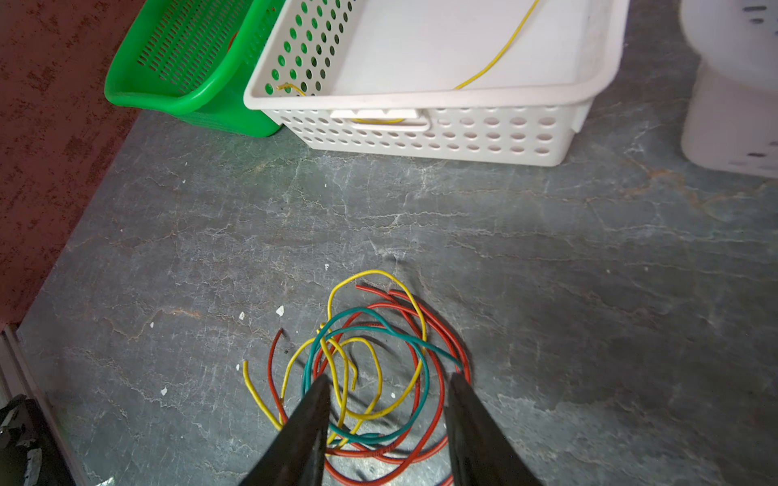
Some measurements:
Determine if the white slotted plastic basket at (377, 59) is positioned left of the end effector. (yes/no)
yes
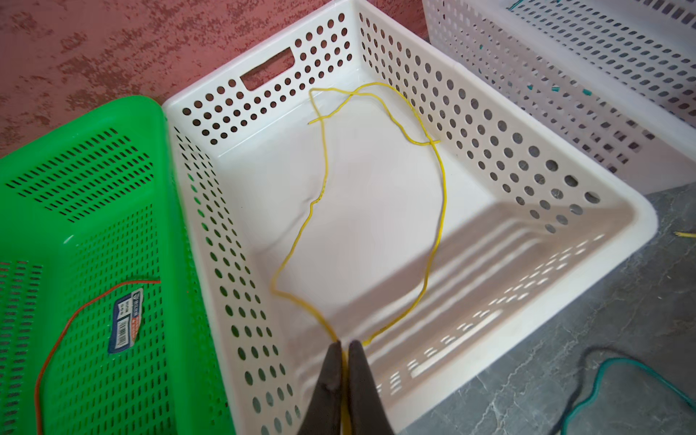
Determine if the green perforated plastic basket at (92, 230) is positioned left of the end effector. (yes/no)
yes
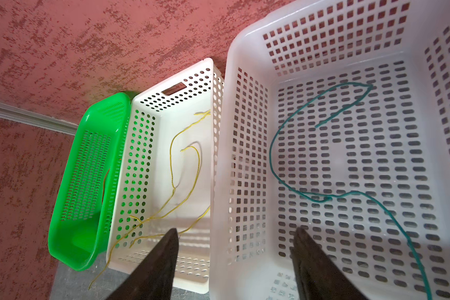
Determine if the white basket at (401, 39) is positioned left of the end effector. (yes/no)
no
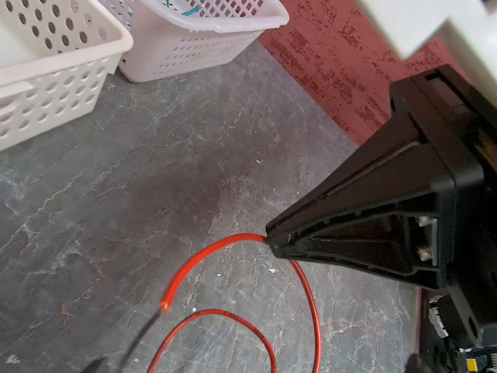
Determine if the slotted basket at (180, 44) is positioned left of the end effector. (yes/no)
yes
